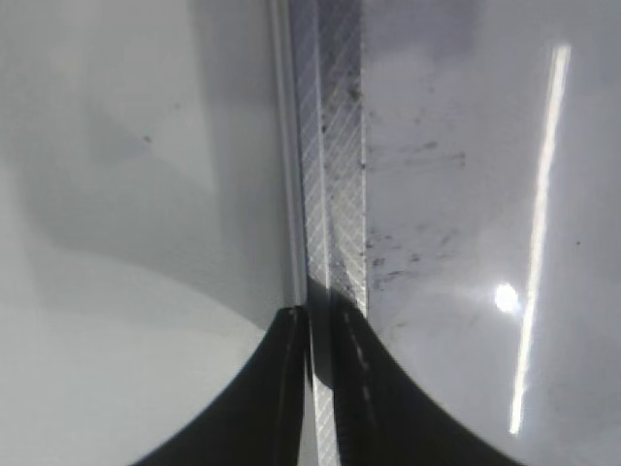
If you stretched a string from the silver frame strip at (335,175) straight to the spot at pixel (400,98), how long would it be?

Approx. 22 mm.

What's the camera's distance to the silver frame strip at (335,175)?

Approx. 107 mm.

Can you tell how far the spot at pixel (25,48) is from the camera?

Approx. 91 mm.

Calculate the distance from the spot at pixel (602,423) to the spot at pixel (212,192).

Approx. 160 mm.

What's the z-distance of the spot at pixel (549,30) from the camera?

Approx. 110 mm.

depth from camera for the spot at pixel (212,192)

Approx. 111 mm.

